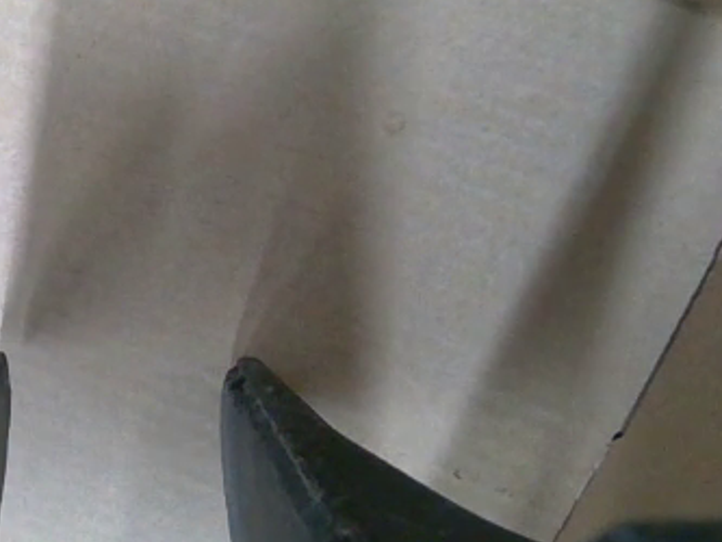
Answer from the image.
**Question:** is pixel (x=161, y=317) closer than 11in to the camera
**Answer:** yes

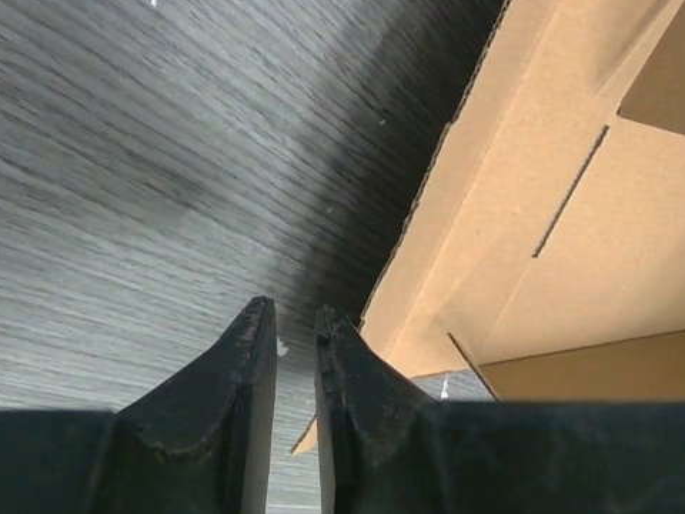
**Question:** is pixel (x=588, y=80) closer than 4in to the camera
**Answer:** no

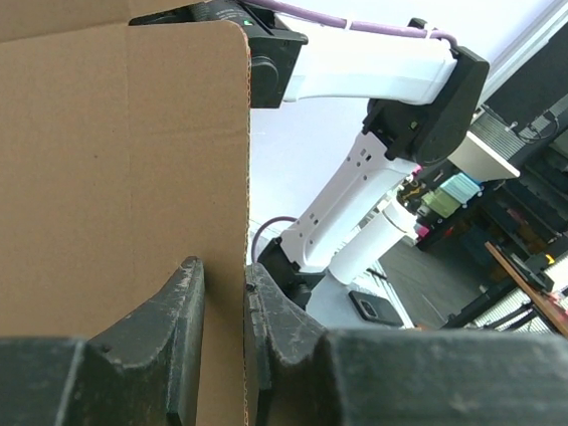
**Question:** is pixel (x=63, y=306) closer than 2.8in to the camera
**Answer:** no

